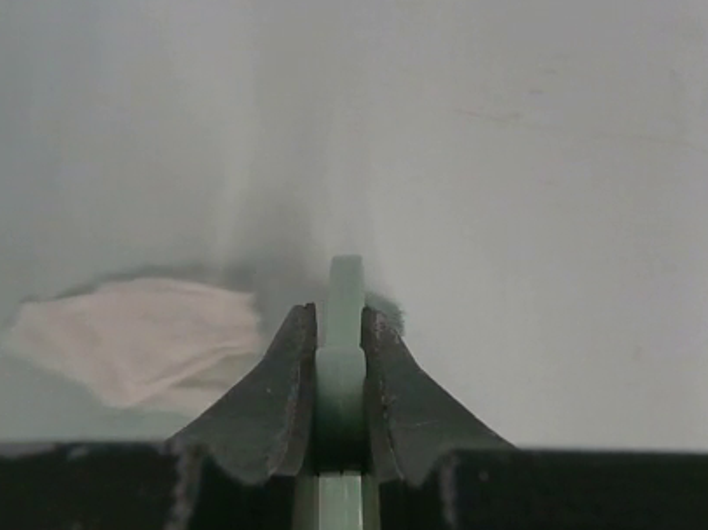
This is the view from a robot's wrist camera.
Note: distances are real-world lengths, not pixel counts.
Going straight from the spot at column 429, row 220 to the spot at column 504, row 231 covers four centimetres.
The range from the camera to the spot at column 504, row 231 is thirty-one centimetres.
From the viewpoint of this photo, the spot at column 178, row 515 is four centimetres away.
